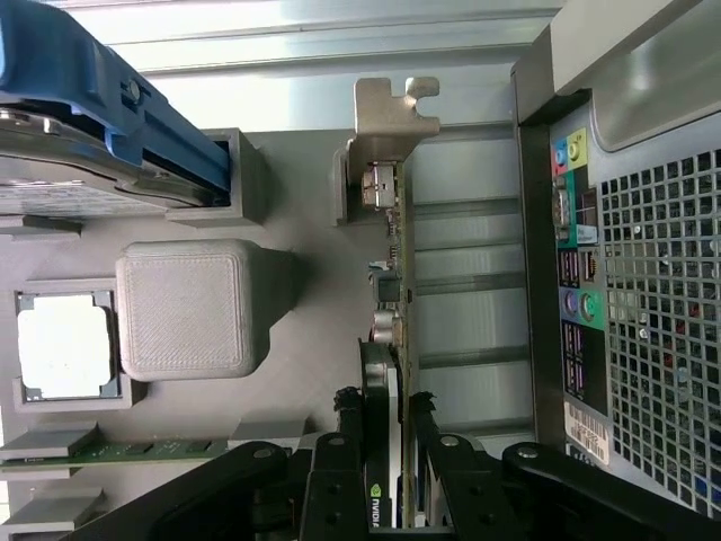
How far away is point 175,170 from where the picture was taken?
141 mm

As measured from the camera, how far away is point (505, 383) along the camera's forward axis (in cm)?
23.9

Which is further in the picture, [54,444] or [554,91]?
[54,444]

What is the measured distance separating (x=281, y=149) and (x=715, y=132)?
0.176 m

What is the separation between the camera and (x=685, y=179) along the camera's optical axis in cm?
13.4

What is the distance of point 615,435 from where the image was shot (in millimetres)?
181

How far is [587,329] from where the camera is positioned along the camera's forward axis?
19.7 centimetres

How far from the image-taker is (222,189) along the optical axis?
0.183 meters

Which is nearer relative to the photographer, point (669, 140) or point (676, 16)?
point (676, 16)

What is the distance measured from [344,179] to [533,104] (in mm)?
93

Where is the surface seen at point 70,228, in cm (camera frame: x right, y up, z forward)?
(-14.3, 2.4, 21.7)

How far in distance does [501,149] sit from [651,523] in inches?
7.59

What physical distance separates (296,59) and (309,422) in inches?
7.49

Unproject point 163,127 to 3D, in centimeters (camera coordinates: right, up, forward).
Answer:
(-5.5, 4.2, 12.4)

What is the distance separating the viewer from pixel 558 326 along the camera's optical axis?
0.219 metres

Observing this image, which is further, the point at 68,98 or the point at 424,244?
the point at 424,244

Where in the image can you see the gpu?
(394, 258)

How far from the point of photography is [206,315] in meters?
0.088
